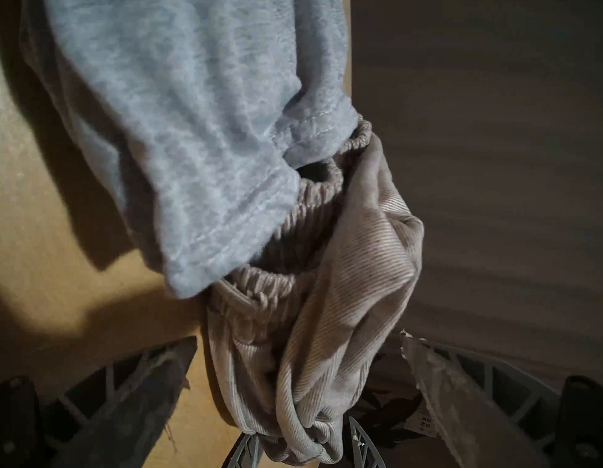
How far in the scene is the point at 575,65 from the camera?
21.88 inches

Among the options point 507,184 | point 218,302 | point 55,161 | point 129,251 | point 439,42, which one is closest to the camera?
point 55,161

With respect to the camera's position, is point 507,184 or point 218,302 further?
point 507,184

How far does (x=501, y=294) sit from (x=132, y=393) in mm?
1115

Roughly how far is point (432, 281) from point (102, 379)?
3.504 feet

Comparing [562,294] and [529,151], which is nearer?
[529,151]

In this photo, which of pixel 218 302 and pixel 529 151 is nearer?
pixel 218 302

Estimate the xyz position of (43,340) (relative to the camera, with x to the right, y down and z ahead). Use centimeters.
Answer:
(-8.1, 3.2, 8.1)

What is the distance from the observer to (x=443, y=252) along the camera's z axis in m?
0.934

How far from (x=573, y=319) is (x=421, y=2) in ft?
3.469

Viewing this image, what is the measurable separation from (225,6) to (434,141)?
83.1cm

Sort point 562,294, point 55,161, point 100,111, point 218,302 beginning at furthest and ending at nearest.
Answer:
point 562,294 > point 218,302 > point 55,161 > point 100,111

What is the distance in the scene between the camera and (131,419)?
0.068 metres

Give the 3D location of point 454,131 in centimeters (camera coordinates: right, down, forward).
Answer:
(39.2, -26.8, 75.4)

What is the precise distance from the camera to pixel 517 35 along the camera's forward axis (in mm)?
587

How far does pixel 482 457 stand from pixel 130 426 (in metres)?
0.090

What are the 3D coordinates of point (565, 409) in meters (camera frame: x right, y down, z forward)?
(0.055, 0.035, 0.049)

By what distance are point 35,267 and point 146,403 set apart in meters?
0.051

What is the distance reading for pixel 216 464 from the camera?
186 millimetres

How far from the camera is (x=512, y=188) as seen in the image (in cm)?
75.8

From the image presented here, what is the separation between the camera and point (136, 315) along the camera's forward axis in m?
0.115

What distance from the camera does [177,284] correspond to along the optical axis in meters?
0.074

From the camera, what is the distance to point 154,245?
2.93 inches
